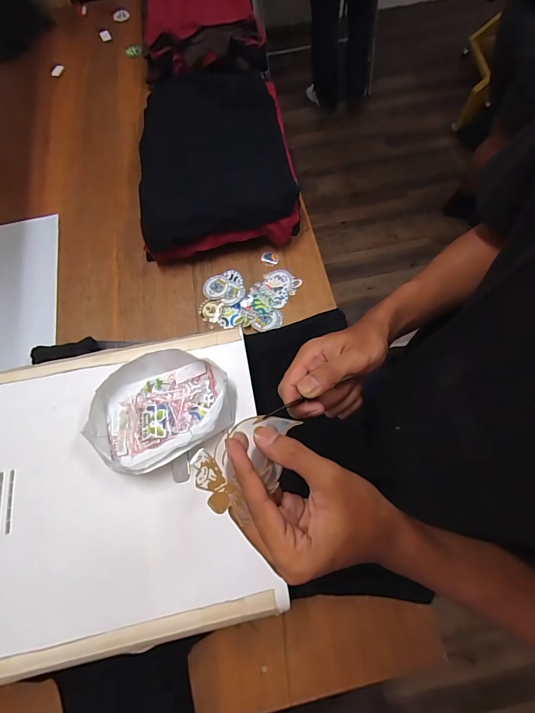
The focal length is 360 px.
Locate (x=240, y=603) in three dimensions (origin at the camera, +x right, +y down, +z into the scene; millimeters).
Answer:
(-32, 310, 496)

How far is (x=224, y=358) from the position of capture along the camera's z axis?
0.592 metres

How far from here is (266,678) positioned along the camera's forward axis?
1.975 feet

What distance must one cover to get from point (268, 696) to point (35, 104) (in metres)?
1.491

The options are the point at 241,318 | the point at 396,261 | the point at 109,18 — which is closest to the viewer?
the point at 241,318

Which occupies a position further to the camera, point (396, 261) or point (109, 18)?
point (396, 261)

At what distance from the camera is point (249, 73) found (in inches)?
40.24

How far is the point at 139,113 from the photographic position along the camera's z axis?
103.8 centimetres

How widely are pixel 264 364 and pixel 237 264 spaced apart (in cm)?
27.6

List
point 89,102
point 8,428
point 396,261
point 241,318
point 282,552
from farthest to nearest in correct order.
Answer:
point 396,261, point 89,102, point 241,318, point 8,428, point 282,552

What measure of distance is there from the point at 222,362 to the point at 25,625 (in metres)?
0.409

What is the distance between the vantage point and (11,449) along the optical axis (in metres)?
0.566

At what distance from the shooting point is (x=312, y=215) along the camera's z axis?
5.685 ft

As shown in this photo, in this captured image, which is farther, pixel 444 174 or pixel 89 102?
pixel 444 174

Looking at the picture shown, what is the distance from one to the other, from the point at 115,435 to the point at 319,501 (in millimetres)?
390

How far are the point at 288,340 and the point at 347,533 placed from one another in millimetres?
493

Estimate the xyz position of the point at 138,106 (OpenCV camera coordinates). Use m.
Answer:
(-0.382, -0.756, 1.040)

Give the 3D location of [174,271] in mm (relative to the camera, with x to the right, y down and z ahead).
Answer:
(-213, -204, 839)

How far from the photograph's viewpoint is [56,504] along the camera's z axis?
1.774ft

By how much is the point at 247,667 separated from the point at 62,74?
5.042 feet

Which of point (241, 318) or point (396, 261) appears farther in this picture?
point (396, 261)

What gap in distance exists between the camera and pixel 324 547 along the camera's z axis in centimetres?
25.2

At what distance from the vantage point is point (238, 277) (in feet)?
2.693
